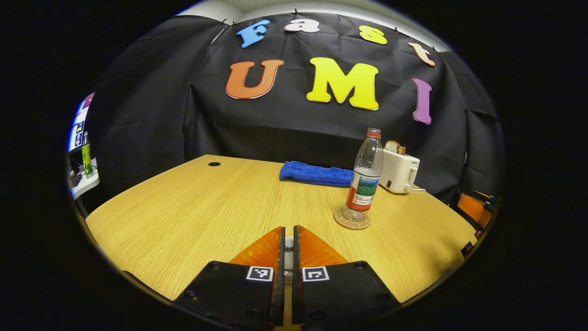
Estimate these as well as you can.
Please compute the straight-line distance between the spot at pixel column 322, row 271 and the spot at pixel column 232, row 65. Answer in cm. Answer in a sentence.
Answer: The vector from the spot at pixel column 322, row 271 to the spot at pixel column 232, row 65 has a length of 97.0 cm.
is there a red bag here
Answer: No.
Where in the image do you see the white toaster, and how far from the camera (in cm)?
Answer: column 401, row 171, 41.1 cm
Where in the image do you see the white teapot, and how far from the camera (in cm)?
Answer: There isn't a white teapot in this view.
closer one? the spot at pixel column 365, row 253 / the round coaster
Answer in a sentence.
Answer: Between the spot at pixel column 365, row 253 and the round coaster, the lens is nearest to the spot at pixel column 365, row 253.
